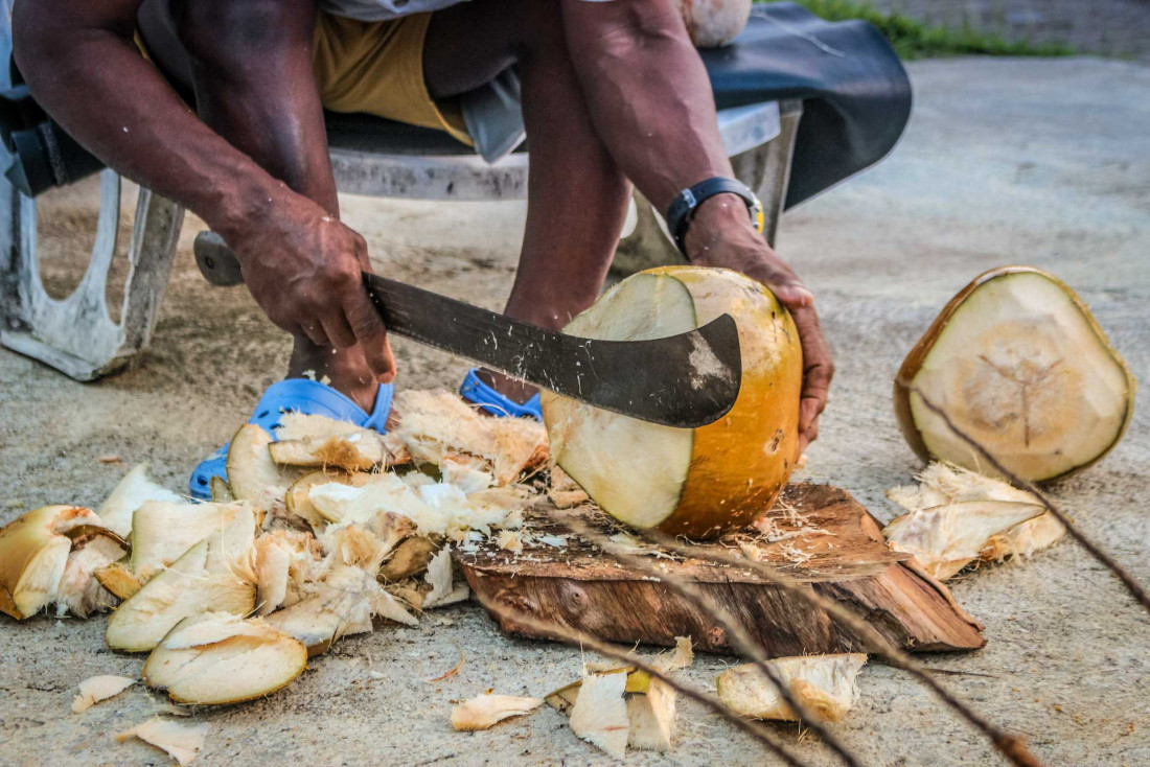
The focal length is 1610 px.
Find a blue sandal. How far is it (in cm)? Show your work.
Pixel: (289, 403)
Opposite edges: (187, 484), (390, 386)
Apparent span = √((390 - 187)² + (484 - 386)²) = 225 px
Physical span ≈ 20.9 cm
Depth = focal length × physical span / apparent span = 1610 × 20.9 / 225 = 149.6 cm
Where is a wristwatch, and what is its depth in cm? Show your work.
Pixel: (697, 198)
Opposite edges: (665, 218), (754, 192)
Apparent span = √((754 - 665)² + (218 - 192)²) = 93 px
Physical span ≈ 8.4 cm
Depth = focal length × physical span / apparent span = 1610 × 8.4 / 93 = 145.4 cm
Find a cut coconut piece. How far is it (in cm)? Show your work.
Pixel: (700, 456)
Opposite edges: (652, 527), (728, 272)
Apparent span = √((728 - 652)² + (527 - 272)²) = 266 px
Physical span ≈ 21.3 cm
Depth = focal length × physical span / apparent span = 1610 × 21.3 / 266 = 128.9 cm
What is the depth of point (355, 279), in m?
1.378
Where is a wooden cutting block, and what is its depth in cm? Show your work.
Pixel: (762, 608)
Opposite edges: (463, 572), (946, 590)
Apparent span = √((946 - 463)² + (590 - 572)²) = 483 px
Physical span ≈ 37.6 cm
Depth = focal length × physical span / apparent span = 1610 × 37.6 / 483 = 125.3 cm
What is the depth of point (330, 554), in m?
1.302
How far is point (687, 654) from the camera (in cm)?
124.3
